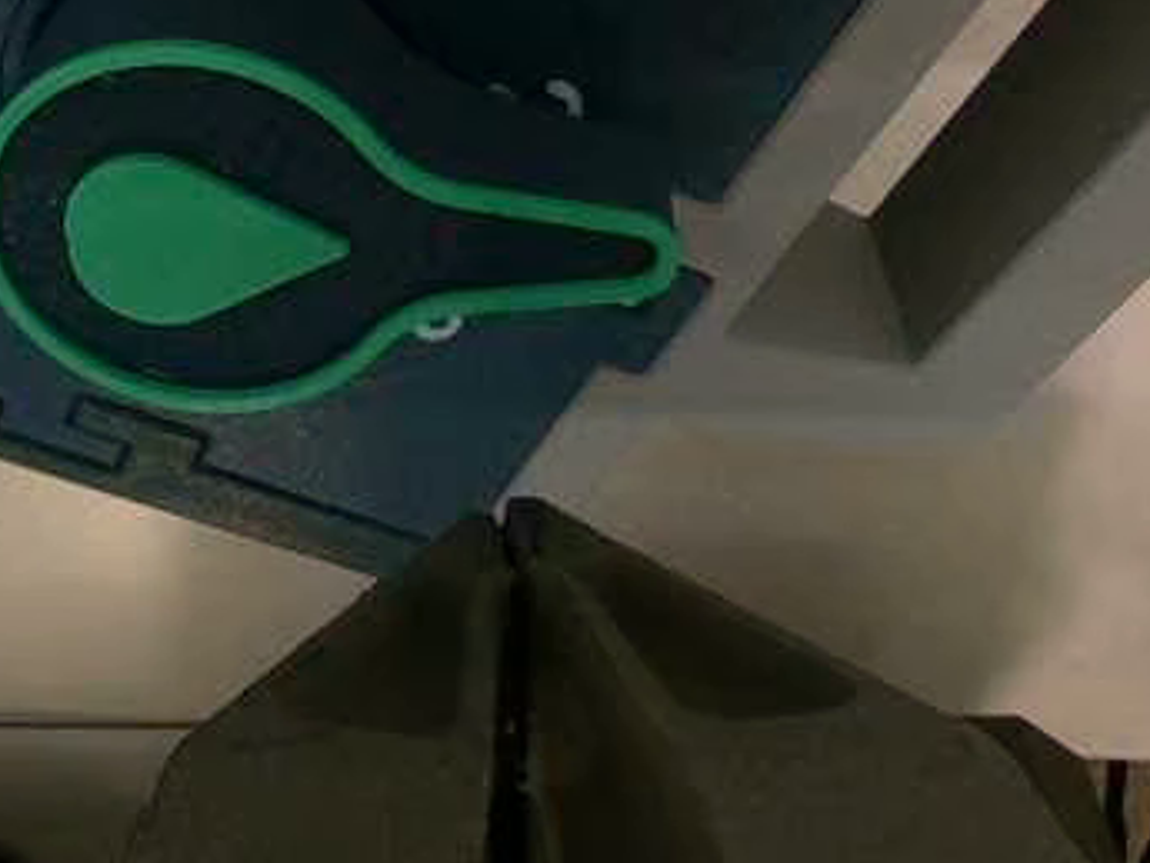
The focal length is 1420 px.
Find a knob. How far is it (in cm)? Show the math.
Pixel: (201, 231)
Edge pixels: (202, 412), (410, 55)
Size in pixels = sqrt((410 - 202)**2 + (412 - 55)**2) = 413 px
Real size ~ 4.0 cm
Distance = focal length * real size / size in pixels = 1420 * 4.0 / 413 = 13.8 cm
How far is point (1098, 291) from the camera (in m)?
0.151
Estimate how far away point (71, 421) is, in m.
0.172
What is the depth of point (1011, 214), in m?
0.153
